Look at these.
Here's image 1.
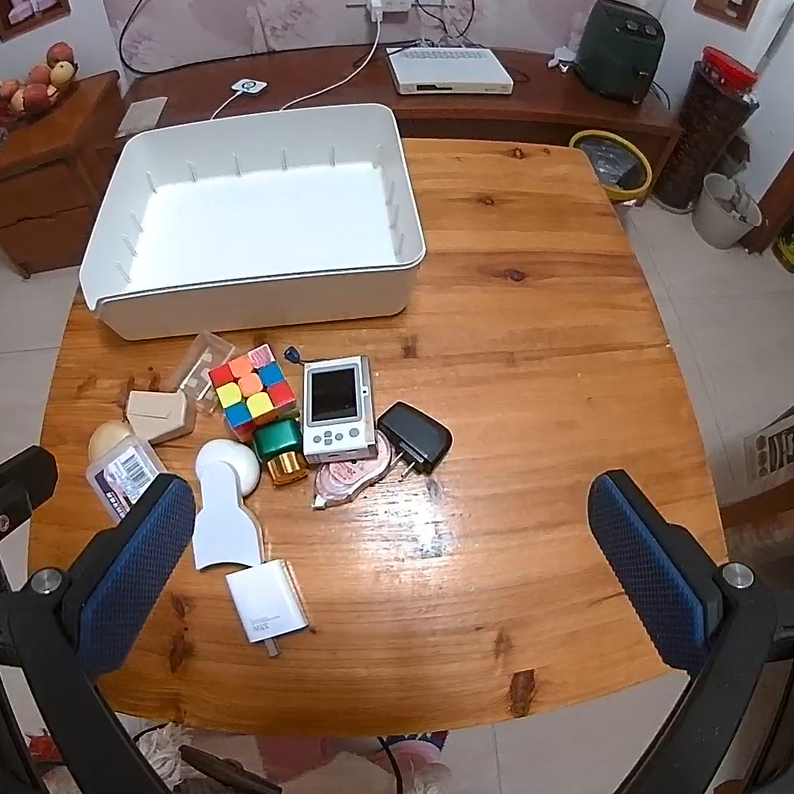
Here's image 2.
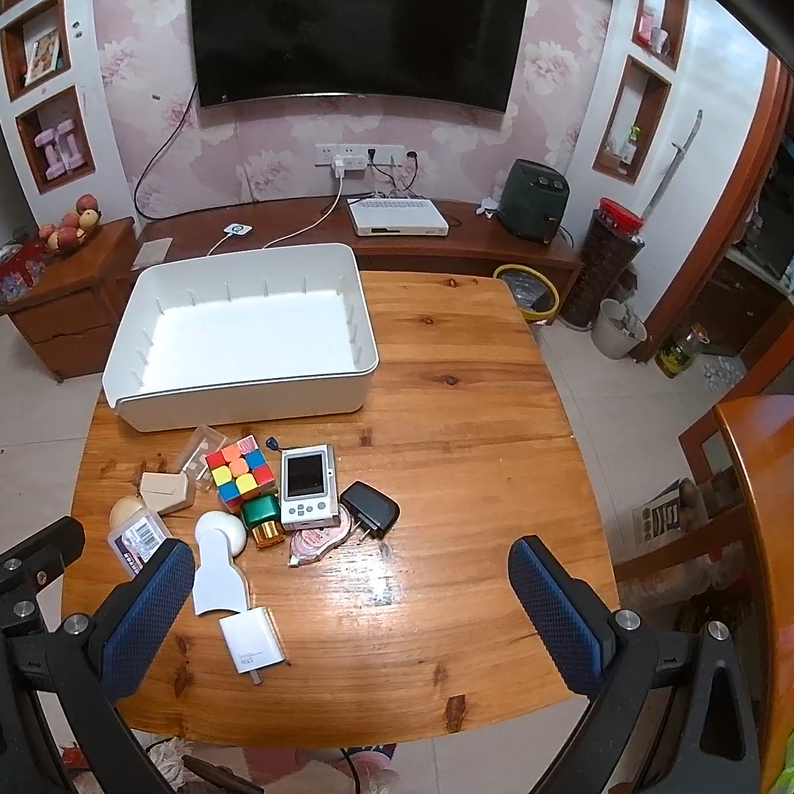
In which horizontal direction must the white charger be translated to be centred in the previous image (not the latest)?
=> right
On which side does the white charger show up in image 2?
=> left
